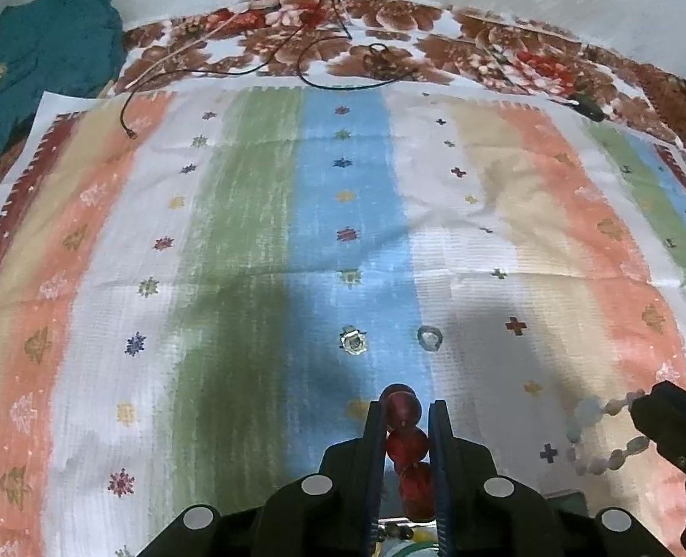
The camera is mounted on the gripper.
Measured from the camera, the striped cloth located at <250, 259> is 35.2 centimetres away.
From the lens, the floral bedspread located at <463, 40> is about 68.8 centimetres away.
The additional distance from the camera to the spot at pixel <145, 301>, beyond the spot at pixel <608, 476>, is 9.1 centimetres.
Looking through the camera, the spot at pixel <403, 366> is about 29.2 centimetres away.
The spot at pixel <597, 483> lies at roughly 22.3 centimetres from the camera.
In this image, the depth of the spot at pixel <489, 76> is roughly 63.9 centimetres.
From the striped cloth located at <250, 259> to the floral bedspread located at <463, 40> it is 68.5 centimetres.
